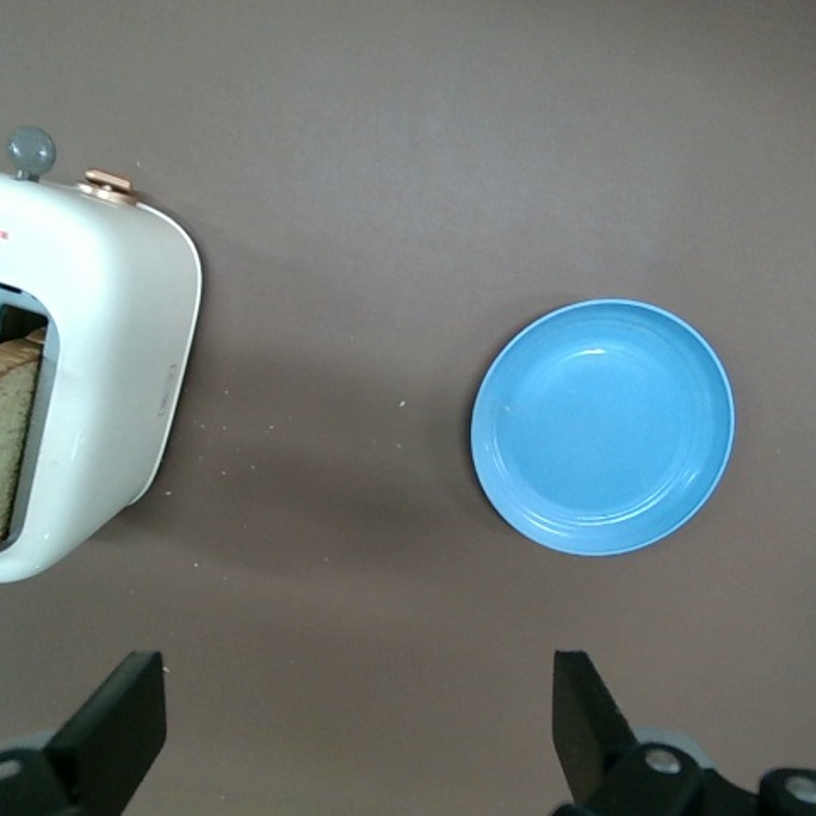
(1) If the toaster were moved to the opposite side of the gripper, would it then be to the right of the gripper from the camera's view?
1. no 2. yes
Solution: 2
(2) To grab the toaster, should the gripper move toward the left or right side of the image?
1. right 2. left
Solution: 2
